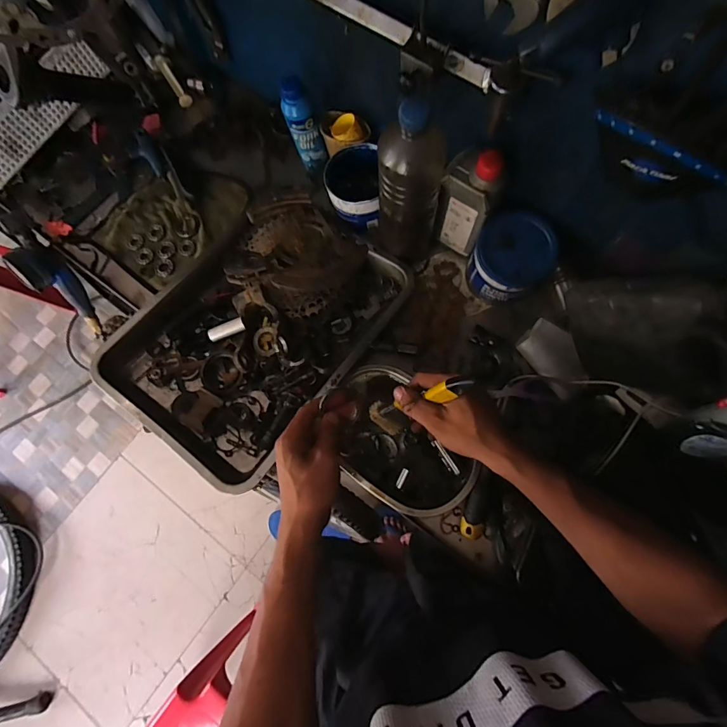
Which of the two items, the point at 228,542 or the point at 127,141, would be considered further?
the point at 228,542

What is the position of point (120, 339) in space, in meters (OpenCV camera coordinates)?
(-0.341, -0.034, 0.580)

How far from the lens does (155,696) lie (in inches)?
48.78

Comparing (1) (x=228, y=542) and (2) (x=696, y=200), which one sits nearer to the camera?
(2) (x=696, y=200)

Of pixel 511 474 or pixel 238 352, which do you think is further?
pixel 238 352

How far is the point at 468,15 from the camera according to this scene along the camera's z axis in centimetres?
38.8

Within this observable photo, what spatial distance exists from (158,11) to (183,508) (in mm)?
1306

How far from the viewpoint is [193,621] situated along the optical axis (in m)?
1.31

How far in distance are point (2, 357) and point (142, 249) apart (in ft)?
4.51

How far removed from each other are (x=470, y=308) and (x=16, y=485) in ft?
5.57

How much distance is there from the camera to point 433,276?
0.64 meters

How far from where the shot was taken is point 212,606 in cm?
132.6

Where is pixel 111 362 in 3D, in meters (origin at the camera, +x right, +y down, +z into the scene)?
(-0.349, -0.001, 0.573)

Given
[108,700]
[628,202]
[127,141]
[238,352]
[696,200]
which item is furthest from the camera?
[108,700]

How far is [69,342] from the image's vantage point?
5.207ft

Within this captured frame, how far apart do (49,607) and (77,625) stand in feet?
0.36

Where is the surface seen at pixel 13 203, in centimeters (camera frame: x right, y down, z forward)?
(-60.7, -27.6, 71.5)

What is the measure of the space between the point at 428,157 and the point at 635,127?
18.6 centimetres

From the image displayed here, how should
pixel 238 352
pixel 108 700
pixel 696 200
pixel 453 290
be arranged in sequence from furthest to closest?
1. pixel 108 700
2. pixel 453 290
3. pixel 238 352
4. pixel 696 200

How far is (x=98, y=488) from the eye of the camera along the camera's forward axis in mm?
1442

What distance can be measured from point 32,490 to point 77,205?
1.22m

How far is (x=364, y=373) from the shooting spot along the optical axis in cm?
58.8

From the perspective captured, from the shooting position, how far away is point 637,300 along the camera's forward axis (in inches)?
17.59
